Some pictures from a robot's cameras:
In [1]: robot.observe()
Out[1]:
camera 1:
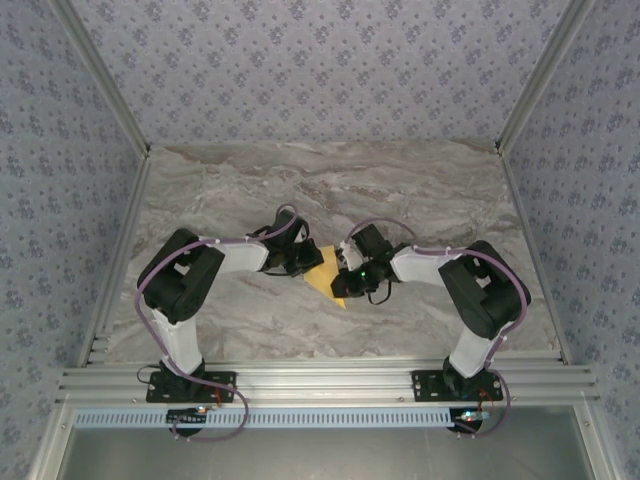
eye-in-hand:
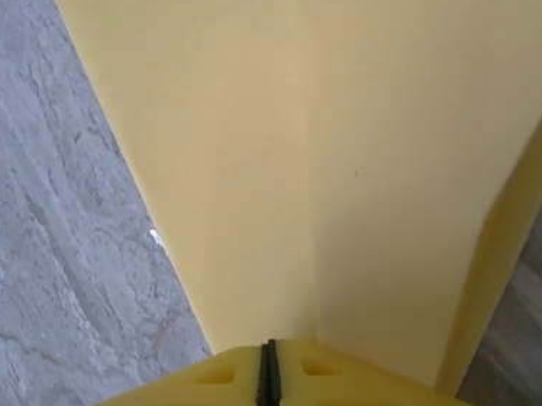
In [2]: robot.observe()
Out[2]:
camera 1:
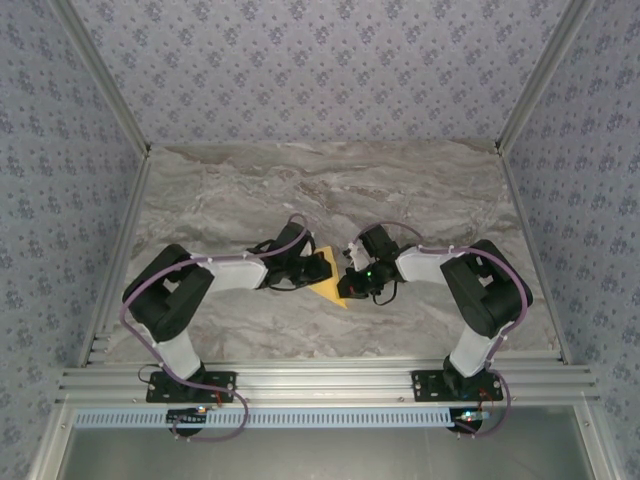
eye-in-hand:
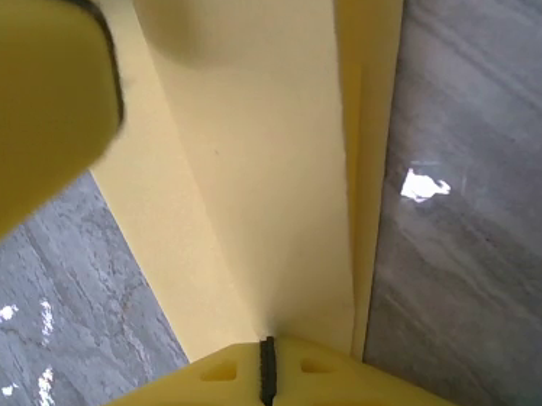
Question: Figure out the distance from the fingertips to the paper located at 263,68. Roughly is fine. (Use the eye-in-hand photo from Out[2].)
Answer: 49 mm

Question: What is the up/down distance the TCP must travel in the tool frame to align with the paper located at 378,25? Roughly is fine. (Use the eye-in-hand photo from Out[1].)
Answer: up by 56 mm

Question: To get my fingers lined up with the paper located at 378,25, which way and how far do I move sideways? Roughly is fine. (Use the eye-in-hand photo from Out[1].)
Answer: right by 14 mm

